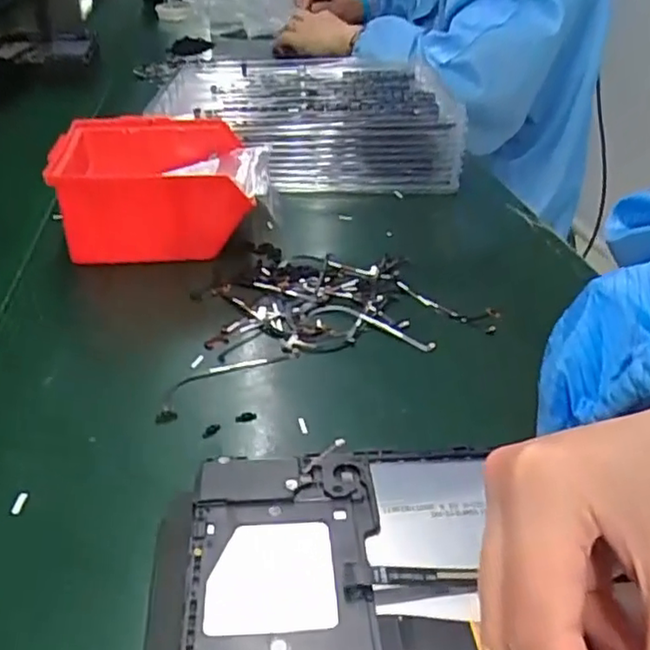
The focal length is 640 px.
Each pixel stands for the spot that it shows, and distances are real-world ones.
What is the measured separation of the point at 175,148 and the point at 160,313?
166 mm

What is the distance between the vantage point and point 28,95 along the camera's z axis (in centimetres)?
82.3

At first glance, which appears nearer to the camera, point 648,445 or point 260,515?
point 648,445

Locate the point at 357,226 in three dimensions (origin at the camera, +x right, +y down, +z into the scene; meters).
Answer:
(0.028, -0.085, 0.555)

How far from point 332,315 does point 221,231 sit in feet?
0.345

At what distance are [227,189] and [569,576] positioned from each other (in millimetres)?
324

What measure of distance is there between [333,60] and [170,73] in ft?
0.861

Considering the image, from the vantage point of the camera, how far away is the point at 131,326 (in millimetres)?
390

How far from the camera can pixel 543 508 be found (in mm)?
168

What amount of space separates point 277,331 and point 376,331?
59 mm

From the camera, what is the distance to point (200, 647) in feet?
0.634

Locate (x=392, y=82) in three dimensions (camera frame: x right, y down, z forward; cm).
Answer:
(6.2, -22.2, 59.3)

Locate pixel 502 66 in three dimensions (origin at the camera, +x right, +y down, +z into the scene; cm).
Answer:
(18.2, -26.5, 66.4)

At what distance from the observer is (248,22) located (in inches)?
36.88

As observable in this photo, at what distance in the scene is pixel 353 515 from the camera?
236mm

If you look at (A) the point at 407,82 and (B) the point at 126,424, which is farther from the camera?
(A) the point at 407,82

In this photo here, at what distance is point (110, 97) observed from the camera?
81.9 cm

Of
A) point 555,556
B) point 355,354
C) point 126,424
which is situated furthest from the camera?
point 355,354

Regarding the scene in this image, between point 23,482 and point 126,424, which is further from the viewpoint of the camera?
point 126,424

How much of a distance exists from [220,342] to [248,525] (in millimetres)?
156

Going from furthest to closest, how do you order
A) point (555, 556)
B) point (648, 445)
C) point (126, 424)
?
1. point (126, 424)
2. point (648, 445)
3. point (555, 556)

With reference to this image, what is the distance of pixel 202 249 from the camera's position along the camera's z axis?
17.60 inches

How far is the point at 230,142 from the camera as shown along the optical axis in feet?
1.665
